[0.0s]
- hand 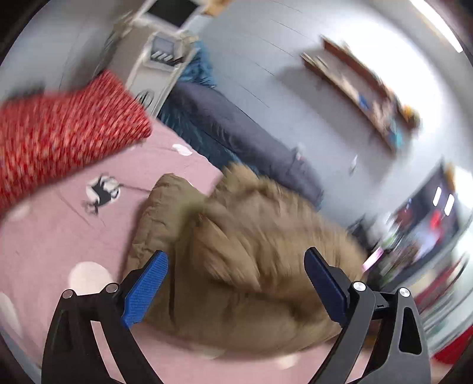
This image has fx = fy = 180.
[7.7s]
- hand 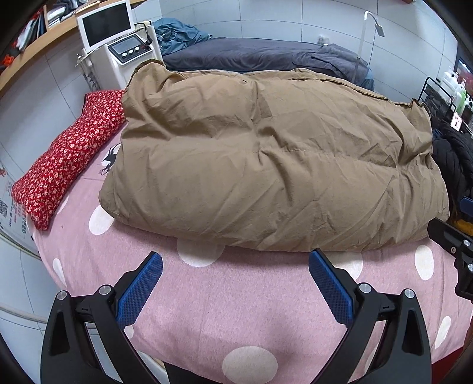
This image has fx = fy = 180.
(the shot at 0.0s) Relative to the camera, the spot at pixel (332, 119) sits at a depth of 1.3 m.
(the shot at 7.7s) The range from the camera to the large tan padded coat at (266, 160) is 0.2 m.
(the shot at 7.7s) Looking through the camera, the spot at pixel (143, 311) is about 0.2 m away.
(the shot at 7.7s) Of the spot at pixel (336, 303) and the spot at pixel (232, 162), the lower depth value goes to the spot at pixel (336, 303).
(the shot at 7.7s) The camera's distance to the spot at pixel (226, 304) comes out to 0.2 m.
